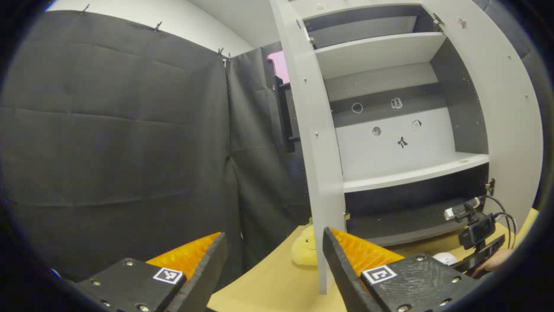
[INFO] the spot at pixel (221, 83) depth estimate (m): 1.399
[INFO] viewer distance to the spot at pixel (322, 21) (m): 0.549
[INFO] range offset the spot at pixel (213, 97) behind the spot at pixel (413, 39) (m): 0.899
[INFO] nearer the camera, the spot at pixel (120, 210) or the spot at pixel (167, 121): spot at pixel (120, 210)
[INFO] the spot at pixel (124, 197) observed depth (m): 0.675
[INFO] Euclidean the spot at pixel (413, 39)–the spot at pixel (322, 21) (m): 0.371
